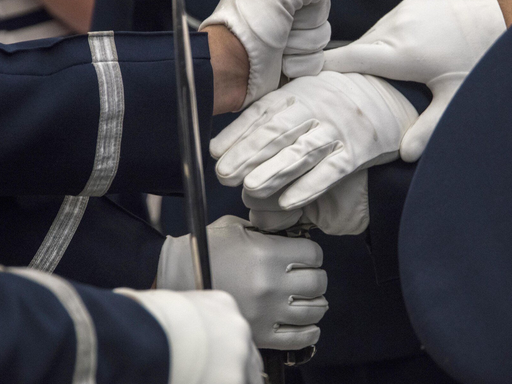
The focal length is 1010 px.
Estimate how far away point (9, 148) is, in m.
0.928
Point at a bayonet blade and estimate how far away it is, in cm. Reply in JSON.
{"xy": [190, 141], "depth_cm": 79.9}
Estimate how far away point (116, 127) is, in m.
0.969
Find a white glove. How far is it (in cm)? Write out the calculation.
Pixel: (313, 136)
Edge pixels: (216, 169), (410, 104)
Apparent size = √((410 - 216)² + (169 - 104)²) = 205 px
True size ≈ 20.2 cm
Depth = focal length · true size / apparent size = 1010 · 20.2 / 205 = 99.5 cm
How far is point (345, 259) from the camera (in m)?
1.176
